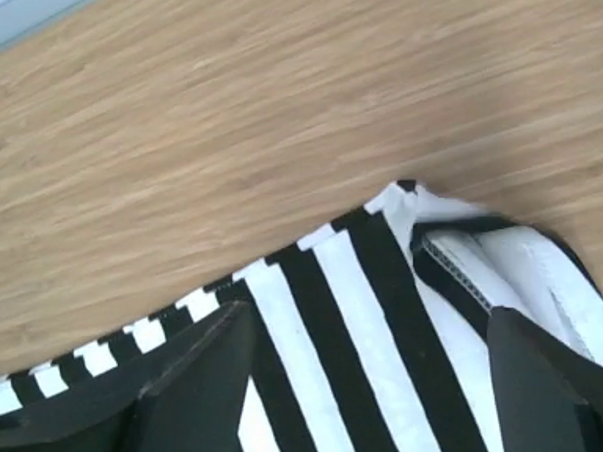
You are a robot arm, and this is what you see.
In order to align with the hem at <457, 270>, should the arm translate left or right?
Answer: right
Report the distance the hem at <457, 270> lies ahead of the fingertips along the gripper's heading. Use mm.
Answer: about 69 mm
